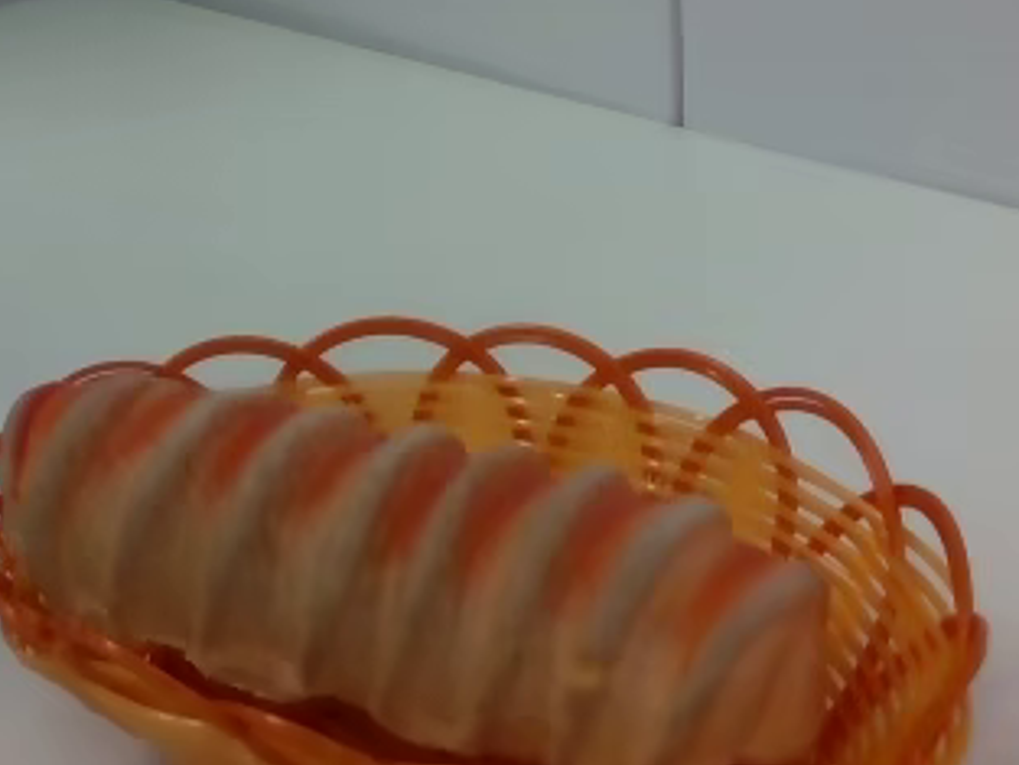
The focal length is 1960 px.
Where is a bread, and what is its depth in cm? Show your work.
Location: (574, 629)
Opposite edges: (1, 479), (825, 685)
Span in the image = √((825 - 1)² + (685 - 479)²) = 849 px
Physical span ≈ 14.2 cm
Depth = focal length × physical span / span in the image = 1960 × 14.2 / 849 = 32.8 cm
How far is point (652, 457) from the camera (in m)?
0.378
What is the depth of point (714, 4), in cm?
65.0
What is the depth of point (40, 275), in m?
0.621
